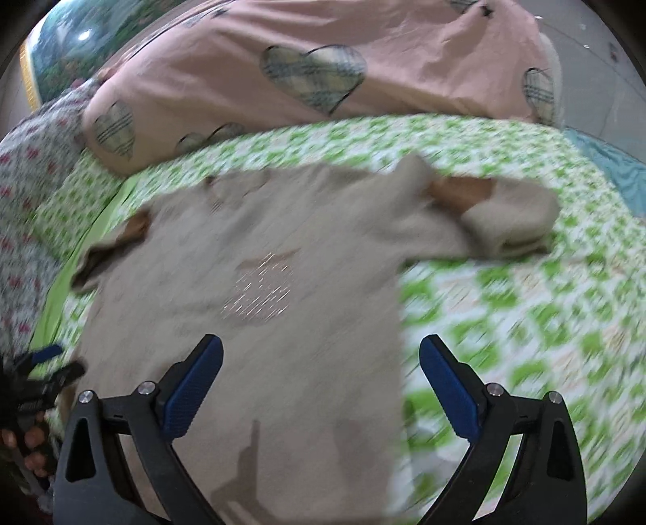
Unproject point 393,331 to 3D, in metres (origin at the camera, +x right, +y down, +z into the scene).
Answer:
(0.055, 0.048, 0.178)

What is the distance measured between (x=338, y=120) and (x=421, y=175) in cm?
30.5

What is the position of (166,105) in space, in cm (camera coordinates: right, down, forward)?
(-36.7, -38.8, 41.8)

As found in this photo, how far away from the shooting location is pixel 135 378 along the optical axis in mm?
206

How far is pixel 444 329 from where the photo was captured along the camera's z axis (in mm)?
179

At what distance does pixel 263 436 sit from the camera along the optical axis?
0.493 feet

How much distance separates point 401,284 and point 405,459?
15.0 cm

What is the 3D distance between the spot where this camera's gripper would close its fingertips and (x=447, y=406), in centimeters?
7.4

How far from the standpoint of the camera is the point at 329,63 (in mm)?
371

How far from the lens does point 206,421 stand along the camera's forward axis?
6.68 inches

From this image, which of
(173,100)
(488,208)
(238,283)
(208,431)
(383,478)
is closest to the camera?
(383,478)

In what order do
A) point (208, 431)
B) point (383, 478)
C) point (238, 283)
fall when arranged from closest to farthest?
1. point (383, 478)
2. point (208, 431)
3. point (238, 283)

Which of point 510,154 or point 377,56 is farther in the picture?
point 377,56

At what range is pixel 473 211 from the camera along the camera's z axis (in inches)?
8.14

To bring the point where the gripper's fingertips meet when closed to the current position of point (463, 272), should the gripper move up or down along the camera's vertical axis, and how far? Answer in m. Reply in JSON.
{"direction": "up", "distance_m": 0.032}

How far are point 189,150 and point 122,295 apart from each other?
1.357ft

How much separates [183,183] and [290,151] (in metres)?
0.24

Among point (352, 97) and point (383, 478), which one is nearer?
point (383, 478)

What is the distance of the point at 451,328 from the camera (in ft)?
0.58

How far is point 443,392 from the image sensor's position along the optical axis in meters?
0.08

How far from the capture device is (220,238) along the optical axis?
1.077 feet

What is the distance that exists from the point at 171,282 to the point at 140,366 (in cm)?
12.4

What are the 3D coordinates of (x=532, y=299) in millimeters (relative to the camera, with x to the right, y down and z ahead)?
(196, 29, 167)

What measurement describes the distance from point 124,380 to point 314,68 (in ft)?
1.98

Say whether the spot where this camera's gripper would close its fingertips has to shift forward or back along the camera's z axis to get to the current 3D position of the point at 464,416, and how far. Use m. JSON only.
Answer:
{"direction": "back", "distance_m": 0.068}

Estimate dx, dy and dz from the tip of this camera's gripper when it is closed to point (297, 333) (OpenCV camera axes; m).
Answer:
(-0.020, 0.019, 0.076)

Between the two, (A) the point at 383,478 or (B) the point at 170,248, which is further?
(B) the point at 170,248
